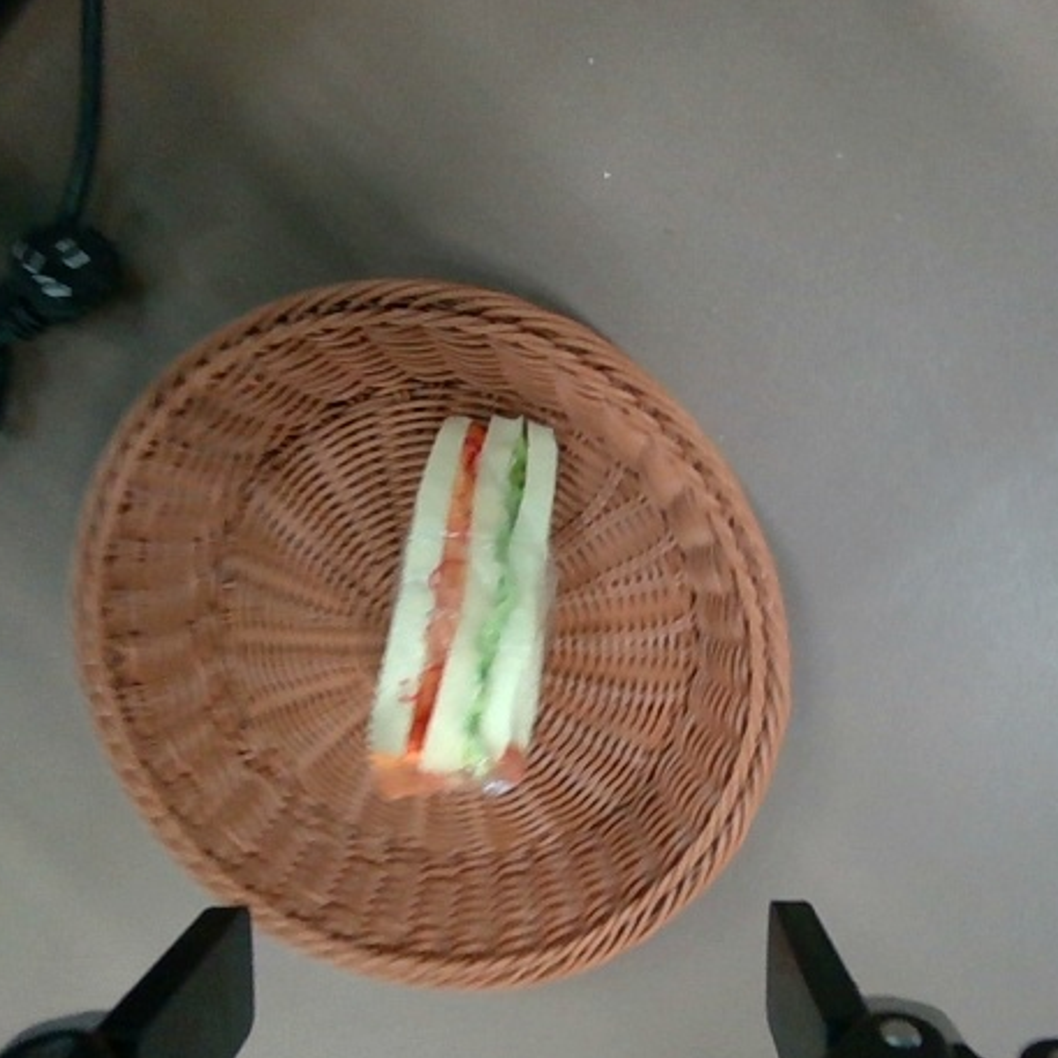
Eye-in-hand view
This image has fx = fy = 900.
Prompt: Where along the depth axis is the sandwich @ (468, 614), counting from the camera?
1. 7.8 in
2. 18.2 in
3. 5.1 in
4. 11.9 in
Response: 4

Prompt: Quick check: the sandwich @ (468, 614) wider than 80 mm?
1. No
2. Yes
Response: 1

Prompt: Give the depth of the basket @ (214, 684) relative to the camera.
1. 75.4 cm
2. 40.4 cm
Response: 2

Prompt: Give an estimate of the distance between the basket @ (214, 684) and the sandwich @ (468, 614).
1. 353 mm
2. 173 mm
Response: 2

